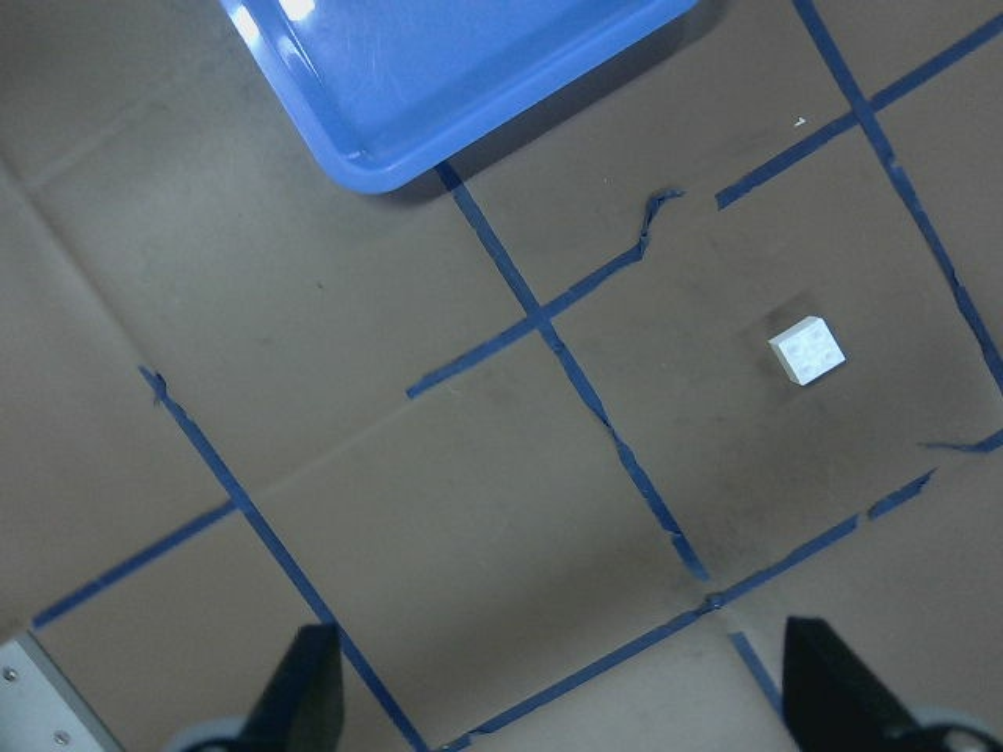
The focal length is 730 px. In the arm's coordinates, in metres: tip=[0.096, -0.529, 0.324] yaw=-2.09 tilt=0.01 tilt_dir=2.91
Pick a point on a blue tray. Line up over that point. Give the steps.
Blue tray: at (387, 85)
Going straight down, the gripper lands at: (522, 403)
Offset right in the picture ≈ -0.080 m
Offset up in the picture ≈ 0.205 m
Picture right, in the arm's axes = (cos(yaw), sin(yaw)) = (cos(-2.09), sin(-2.09)) = (-0.496, -0.868)
Picture up, in the arm's axes = (-sin(yaw), cos(yaw)) = (0.868, -0.496)
Move = offset right × picture right + offset up × picture up = -0.080 × (-0.496, -0.868) + 0.205 × (0.868, -0.496) = (0.218, -0.032) m
New position = tip + move = (0.096, -0.529) + (0.218, -0.032) = (0.314, -0.561) m
Distance to move = √(0.218² + (-0.032)²) = 0.220 m
Already lined up (within 0.02 m)? 0.220 ≥ 0.02, so no
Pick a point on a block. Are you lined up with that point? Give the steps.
Block: at (806, 348)
Going straight down, the gripper lands at: (522, 403)
Offset right in the picture ≈ 0.179 m
Offset up in the picture ≈ 0.035 m
Picture right, in the arm's axes = (cos(yaw), sin(yaw)) = (cos(-2.09), sin(-2.09)) = (-0.496, -0.868)
Picture up, in the arm's axes = (-sin(yaw), cos(yaw)) = (0.868, -0.496)
Move = offset right × picture right + offset up × picture up = 0.179 × (-0.496, -0.868) + 0.035 × (0.868, -0.496) = (-0.058, -0.173) m
New position = tip + move = (0.096, -0.529) + (-0.058, -0.173) = (0.038, -0.702) m
Distance to move = √((-0.058)² + (-0.173)²) = 0.182 m
Lined up (within 0.02 m)? 0.182 ≥ 0.02, so no
